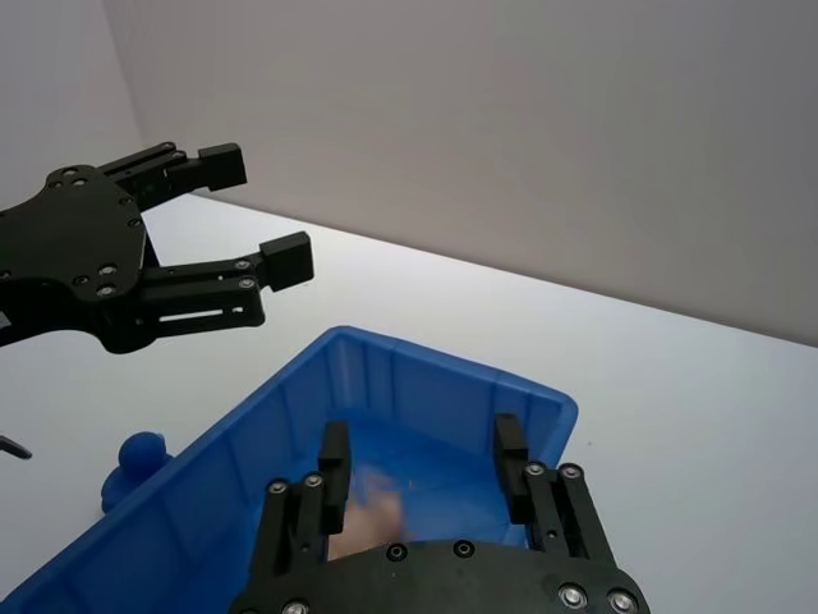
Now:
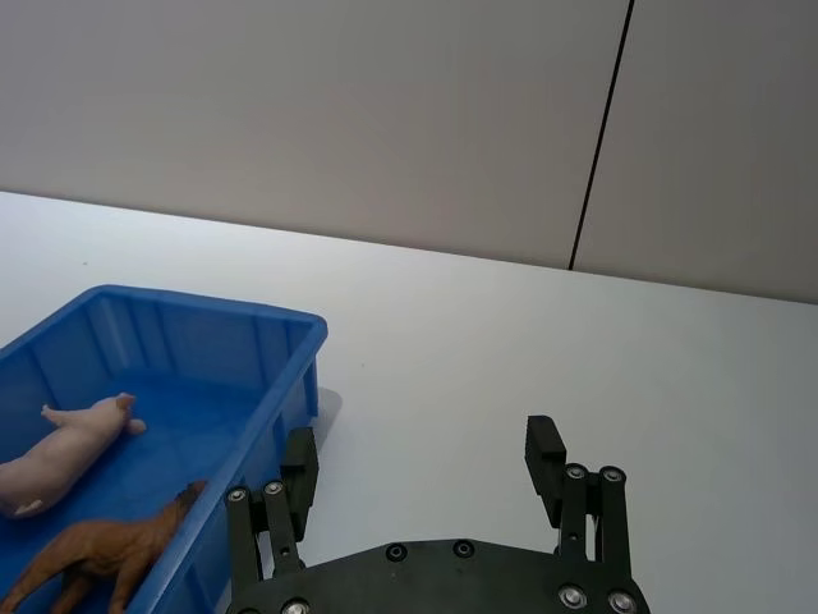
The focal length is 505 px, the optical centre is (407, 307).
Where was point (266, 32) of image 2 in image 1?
[508, 66]
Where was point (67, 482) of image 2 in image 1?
hidden
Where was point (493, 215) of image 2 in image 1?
[747, 277]
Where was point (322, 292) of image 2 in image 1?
[538, 344]
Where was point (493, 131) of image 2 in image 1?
[768, 181]
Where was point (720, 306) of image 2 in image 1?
out of view
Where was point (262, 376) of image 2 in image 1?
[488, 443]
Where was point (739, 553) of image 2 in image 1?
out of view
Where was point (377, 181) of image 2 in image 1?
[605, 225]
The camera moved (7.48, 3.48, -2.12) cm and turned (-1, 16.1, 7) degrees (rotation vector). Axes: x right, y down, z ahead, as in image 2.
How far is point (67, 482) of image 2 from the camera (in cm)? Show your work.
Same point in image 1: hidden, so can't triangulate
Depth by eye ≈ 28.8 cm
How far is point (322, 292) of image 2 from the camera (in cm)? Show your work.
Same point in image 1: (538, 344)
Lens distortion: small
Corrected for the turn = (538, 344) rotated by (1, -16.1, -7) degrees = (396, 327)
Disparity in x = 396 - 322 = 74 px
Pixels from centre = 396 - 407 = -11 px
Depth = (focal length × move right - pixels from centre × move ahead) / disparity = (505 × 7.48 - (-11) × (-2.12)) / 74 = (3777.4 - 23.32) / 74 = 3754.08 / 74 = 50.7 cm
